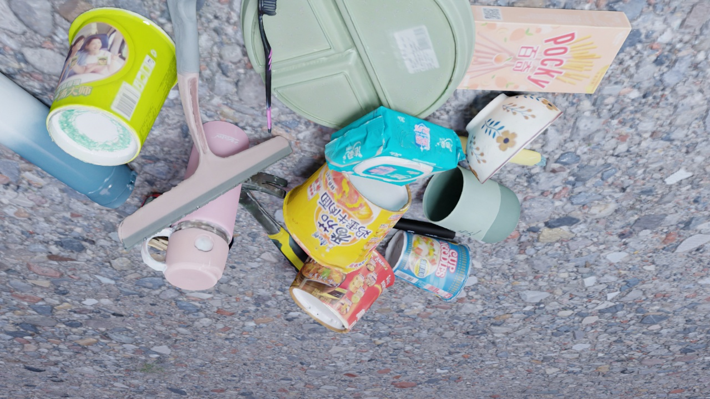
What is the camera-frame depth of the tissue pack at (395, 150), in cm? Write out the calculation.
Edge pixels: (334, 133), (459, 161)
True span parallel to the image plane ≈ 14.1 cm
Span in pixels = √((459 − 334)² + (161 − 133)²) = 128 px
Focal length ≈ 510 px
Depth = focal length × true span / span in pixels = 510 × 14.1 / 128 = 56.2 cm
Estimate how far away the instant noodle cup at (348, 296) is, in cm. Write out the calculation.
Edge pixels: (376, 250), (313, 318)
True span parallel to the image plane ≈ 13.9 cm
Span in pixels = √((376 − 313)² + (318 − 250)²) = 93 px
Depth = focal length × true span / span in pixels = 510 × 13.9 / 93 = 76.2 cm
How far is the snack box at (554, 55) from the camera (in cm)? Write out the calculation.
Edge pixels: (474, 22), (631, 29)
True span parallel to the image plane ≈ 15.7 cm
Span in pixels = √((631 − 474)² + (29 − 22)²) = 157 px
Depth = focal length × true span / span in pixels = 510 × 15.7 / 157 = 51.0 cm
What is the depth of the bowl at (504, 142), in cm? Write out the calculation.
Edge pixels: (469, 167), (545, 98)
True span parallel to the image plane ≈ 11.4 cm
Span in pixels = √((545 − 469)² + (167 − 98)²) = 103 px
Depth = focal length × true span / span in pixels = 510 × 11.4 / 103 = 56.4 cm
